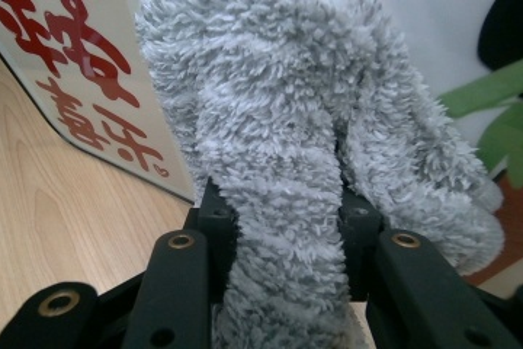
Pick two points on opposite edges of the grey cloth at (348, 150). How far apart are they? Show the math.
Actual span ≈ 7.0 cm
Opposite edges: (197, 187), (453, 126)
Apparent span = √((453 - 197)² + (187 - 126)²) = 263 px
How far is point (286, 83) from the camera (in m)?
0.07
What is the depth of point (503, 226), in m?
0.09
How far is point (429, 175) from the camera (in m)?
0.08
